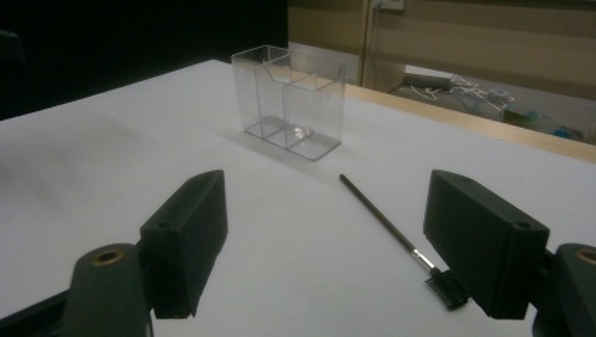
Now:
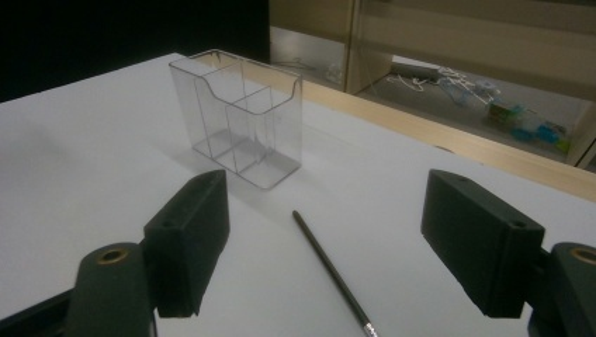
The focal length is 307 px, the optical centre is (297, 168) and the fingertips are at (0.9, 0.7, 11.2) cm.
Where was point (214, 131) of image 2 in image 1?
[265, 115]
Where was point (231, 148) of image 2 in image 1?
[279, 129]
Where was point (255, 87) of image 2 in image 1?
[301, 76]
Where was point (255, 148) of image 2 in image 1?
[300, 128]
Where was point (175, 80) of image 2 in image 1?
[234, 71]
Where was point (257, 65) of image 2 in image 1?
[305, 55]
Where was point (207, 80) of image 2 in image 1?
[266, 66]
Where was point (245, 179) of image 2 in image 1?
[294, 152]
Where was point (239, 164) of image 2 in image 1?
[288, 142]
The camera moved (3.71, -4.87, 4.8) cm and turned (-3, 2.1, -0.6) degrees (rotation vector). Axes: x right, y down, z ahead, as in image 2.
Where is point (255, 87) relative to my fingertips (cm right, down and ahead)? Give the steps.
Match in image 1: (301, 76)
Lens distortion: small
Corrected for the turn = (301, 76) rotated by (3, -2.1, 0.6) degrees = (291, 58)
Disparity in x = 291 - 255 = 36 px
Pixels from centre = 291 - 297 = -6 px
Depth = (focal length * move right - pixels from centre * move ahead) / disparity = (307 * 3.71 - (-6) * 4.8) / 36 = (1138.97 - (-28.8)) / 36 = 1167.77 / 36 = 32.4 cm
Right of the camera = (x - centre x) * depth / focal length = (255 - 297) * 32.4 / 307 = -4.4 cm
Down from the camera = (y - centre y) * depth / focal length = (87 - 168) * 32.4 / 307 = -8.5 cm
From the fingertips = (right, down, depth) - fingertips = (-4.4, -8.5, 32.4) - (0.9, 0.7, 11.2) = (-5.3, -9.2, 21.2) cm
Between the fingers? no
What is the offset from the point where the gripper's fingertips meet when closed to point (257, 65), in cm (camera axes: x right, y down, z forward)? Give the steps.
Match in image 1: (305, 55)
Lens distortion: small
Corrected for the turn = (305, 55) rotated by (3, -2.1, 0.6) degrees = (295, 36)
Disparity in x = 295 - 257 = 38 px
Pixels from centre = 295 - 297 = -2 px
Depth = (focal length * move right - pixels from centre * move ahead) / disparity = (307 * 3.71 - (-2) * 4.8) / 38 = (1138.97 - (-9.6)) / 38 = 1148.57 / 38 = 30.2 cm
Right of the camera = (x - centre x) * depth / focal length = (257 - 297) * 30.2 / 307 = -3.9 cm
Down from the camera = (y - centre y) * depth / focal length = (65 - 168) * 30.2 / 307 = -10.1 cm
From the fingertips = (right, down, depth) - fingertips = (-3.9, -10.1, 30.2) - (0.9, 0.7, 11.2) = (-4.8, -10.8, 19.0) cm
Between the fingers? no
